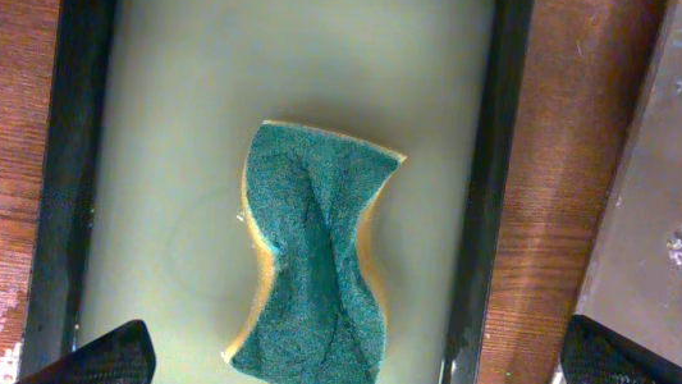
the small green sponge tray seen at (155, 115) observed depth = 20 centimeters.
depth to the green-and-yellow sponge seen at (315, 257) = 18 centimeters.
estimated 3D distance, the small green sponge tray seen at (155, 115) to the spot at pixel (74, 135) = 4 centimeters.
the spot at pixel (415, 261) z-depth = 21 centimeters.
distance camera to the spot at pixel (424, 341) = 21 centimeters.
depth at the spot at pixel (343, 312) = 18 centimeters.
camera depth of the spot at pixel (383, 210) = 21 centimeters.
estimated 3D distance, the green-and-yellow sponge seen at (315, 257) to the spot at pixel (415, 261) = 6 centimeters.
